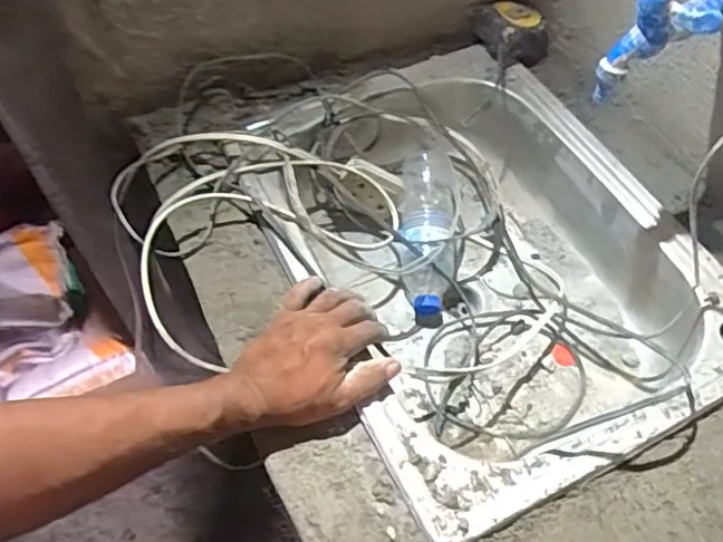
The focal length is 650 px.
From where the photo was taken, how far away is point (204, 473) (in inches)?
56.98

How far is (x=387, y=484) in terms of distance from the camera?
0.531 meters

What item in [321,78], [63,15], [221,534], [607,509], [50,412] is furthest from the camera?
[221,534]

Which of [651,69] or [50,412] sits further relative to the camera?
[651,69]

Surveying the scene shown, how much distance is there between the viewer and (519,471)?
52.9cm

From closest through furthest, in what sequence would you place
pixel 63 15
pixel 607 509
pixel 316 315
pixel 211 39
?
pixel 607 509 < pixel 316 315 < pixel 63 15 < pixel 211 39

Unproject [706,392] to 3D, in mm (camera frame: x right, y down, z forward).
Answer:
(304, 106, 556)

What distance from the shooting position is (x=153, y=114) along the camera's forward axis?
78.2 cm

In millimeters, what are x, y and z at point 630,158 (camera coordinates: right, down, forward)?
(324, -135, 767)

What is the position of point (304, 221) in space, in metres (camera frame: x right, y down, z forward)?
(-0.059, -0.052, 0.690)

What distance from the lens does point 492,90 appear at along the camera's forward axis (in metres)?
0.819

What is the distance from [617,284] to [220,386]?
0.470 metres

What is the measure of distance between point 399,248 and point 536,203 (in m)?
0.206

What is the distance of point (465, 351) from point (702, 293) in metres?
0.250

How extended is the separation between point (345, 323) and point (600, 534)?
27.1 centimetres

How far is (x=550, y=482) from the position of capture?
51.6cm

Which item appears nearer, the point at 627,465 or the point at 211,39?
the point at 627,465

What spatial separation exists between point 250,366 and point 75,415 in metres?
0.156

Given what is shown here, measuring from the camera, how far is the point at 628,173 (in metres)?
0.718

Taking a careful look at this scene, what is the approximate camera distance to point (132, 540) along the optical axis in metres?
1.408

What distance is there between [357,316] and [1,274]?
1.173 meters

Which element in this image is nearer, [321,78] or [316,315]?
[316,315]

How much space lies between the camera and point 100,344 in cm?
145.6
